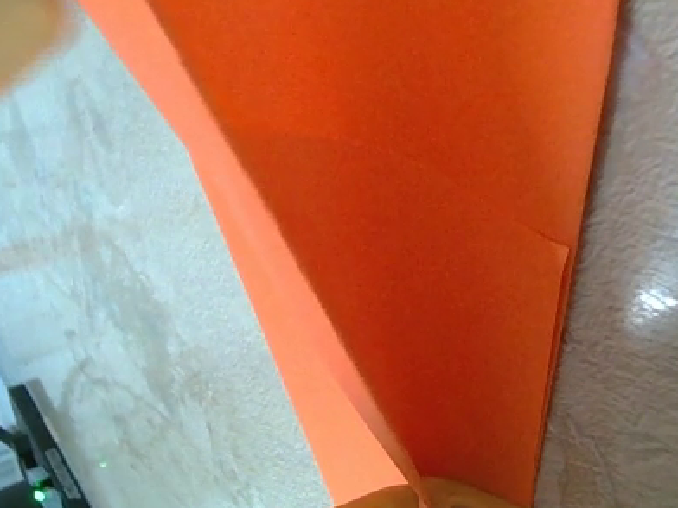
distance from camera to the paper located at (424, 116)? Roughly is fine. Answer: 63 millimetres.
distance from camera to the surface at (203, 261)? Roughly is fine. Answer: 140 millimetres.
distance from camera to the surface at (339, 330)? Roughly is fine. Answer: 73 millimetres.
